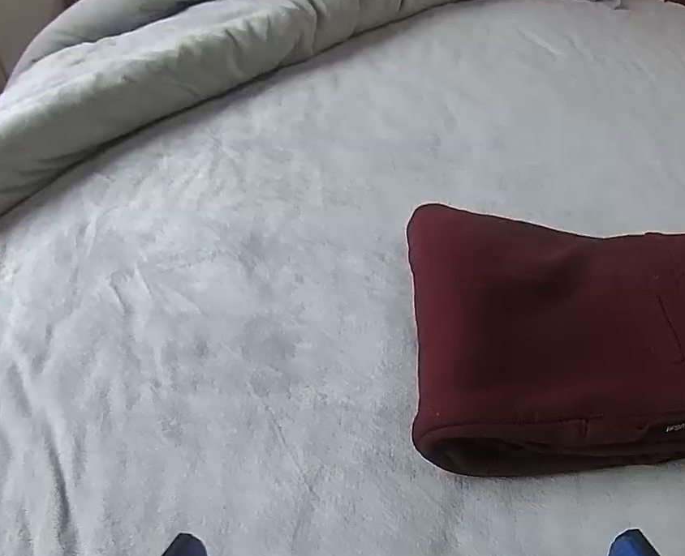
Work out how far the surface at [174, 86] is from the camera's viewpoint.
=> about 28.1 inches
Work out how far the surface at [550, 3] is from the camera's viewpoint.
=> about 39.3 inches
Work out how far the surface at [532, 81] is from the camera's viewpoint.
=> about 27.4 inches
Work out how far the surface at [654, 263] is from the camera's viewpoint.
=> about 11.6 inches
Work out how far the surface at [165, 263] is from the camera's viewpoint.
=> about 18.0 inches
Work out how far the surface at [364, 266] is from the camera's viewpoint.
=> about 16.6 inches
